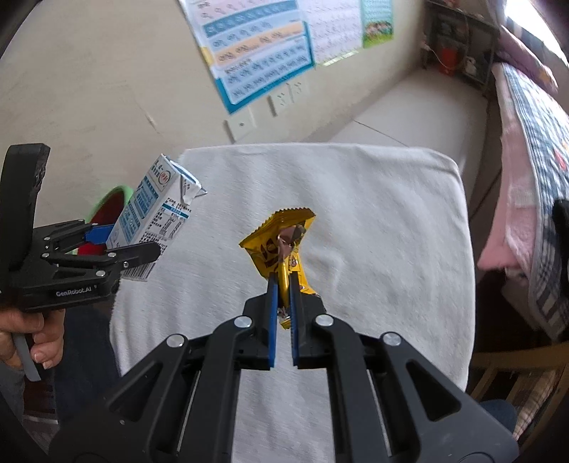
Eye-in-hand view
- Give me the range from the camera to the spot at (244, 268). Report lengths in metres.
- 0.276 metres
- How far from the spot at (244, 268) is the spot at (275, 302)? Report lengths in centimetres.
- 18.8 centimetres
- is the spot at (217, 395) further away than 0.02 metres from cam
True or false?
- true
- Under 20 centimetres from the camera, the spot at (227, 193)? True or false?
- false
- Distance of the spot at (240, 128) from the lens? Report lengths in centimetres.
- 62.9 centimetres
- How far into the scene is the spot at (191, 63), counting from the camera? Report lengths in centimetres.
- 39.2 centimetres
